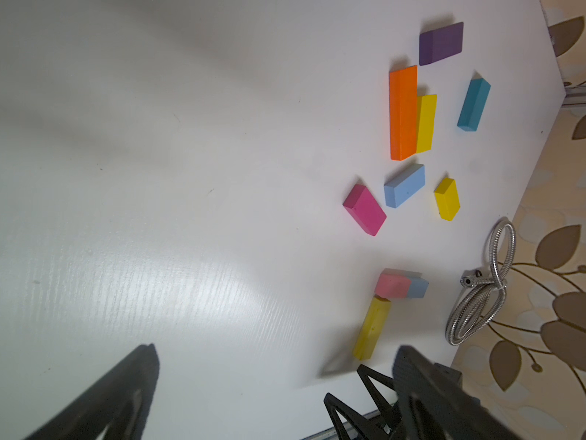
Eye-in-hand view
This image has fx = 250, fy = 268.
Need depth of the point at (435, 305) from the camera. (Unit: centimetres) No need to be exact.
Roughly 50cm from the viewpoint.
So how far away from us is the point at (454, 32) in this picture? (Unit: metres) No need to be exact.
Estimated at 0.29m.
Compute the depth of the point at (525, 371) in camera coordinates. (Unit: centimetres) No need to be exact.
Maybe 61cm.
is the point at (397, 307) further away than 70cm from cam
nope
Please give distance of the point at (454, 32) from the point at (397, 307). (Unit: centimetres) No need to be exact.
Somewhere around 36cm.
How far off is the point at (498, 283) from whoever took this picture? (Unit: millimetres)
Around 552mm.
